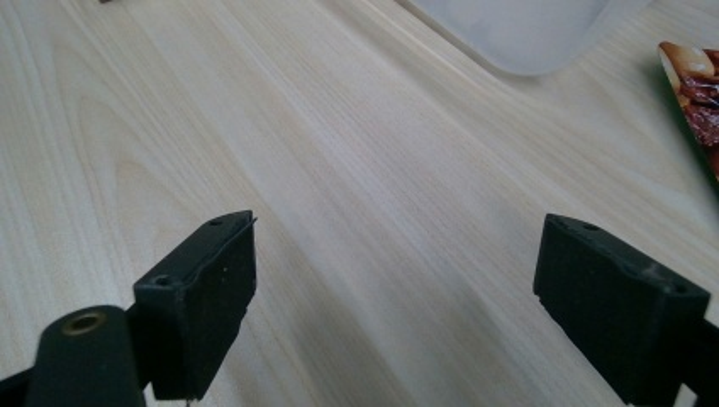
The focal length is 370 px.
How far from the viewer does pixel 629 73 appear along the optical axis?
170 millimetres

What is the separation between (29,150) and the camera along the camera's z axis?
0.149 metres

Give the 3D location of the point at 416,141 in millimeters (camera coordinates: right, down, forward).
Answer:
(23, -25, 151)

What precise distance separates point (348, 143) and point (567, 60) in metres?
0.114

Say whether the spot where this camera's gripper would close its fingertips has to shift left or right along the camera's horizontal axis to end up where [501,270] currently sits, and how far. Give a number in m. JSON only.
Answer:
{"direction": "right", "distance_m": 0.040}

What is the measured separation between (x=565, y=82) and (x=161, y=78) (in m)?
0.184

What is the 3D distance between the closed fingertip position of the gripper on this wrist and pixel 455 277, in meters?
0.033

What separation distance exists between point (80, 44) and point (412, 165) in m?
0.171

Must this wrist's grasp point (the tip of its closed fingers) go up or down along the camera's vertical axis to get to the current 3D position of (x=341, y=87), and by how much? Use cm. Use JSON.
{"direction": "up", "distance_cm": 5.8}

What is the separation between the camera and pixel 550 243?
0.290 feet

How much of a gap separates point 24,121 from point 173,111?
6.3 centimetres

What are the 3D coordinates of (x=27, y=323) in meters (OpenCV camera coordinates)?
(-0.107, 0.039, 0.118)

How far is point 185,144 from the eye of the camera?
15.0cm

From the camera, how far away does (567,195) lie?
0.141 meters

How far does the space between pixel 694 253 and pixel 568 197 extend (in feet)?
0.149

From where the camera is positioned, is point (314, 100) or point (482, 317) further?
point (314, 100)

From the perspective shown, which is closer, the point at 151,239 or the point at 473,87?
the point at 151,239

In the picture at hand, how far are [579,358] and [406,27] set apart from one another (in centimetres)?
15.8

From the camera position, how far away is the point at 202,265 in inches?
2.61

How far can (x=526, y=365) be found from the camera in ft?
0.373

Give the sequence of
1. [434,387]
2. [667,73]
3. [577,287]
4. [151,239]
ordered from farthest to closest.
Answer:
[667,73] > [151,239] > [434,387] > [577,287]

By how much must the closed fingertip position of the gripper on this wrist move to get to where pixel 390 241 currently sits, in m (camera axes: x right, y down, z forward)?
(0.002, 0.007, 0.019)

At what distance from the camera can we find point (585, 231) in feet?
0.267

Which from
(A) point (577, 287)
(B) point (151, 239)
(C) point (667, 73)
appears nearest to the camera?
(A) point (577, 287)

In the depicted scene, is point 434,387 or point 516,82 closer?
point 434,387

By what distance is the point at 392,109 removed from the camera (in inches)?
6.24

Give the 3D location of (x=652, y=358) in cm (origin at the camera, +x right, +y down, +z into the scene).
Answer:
(5.1, 2.7, 6.4)
